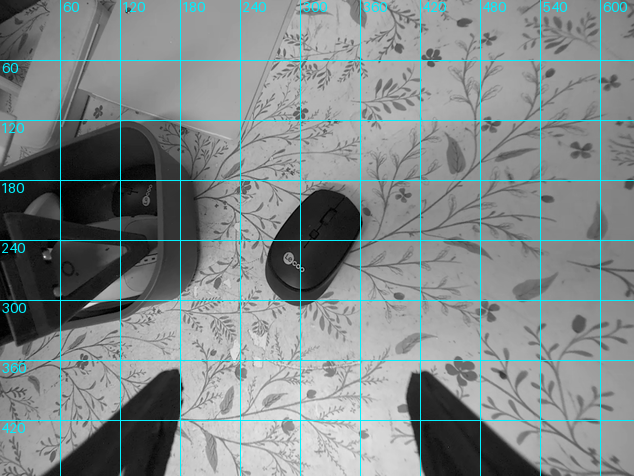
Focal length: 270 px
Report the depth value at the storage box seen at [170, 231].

21.3 centimeters

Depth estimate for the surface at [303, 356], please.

23.2 centimeters

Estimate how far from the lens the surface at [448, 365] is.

21.1 centimeters

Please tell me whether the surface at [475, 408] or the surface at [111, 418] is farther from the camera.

the surface at [475, 408]

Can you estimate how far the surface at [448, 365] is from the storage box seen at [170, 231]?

24.0 centimeters

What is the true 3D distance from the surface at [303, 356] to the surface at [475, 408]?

13.0 centimeters

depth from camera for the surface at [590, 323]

19.9 centimeters

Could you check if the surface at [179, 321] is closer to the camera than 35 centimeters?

yep

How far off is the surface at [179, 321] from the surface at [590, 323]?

33.2 centimeters

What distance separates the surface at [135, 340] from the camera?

26.6 centimeters

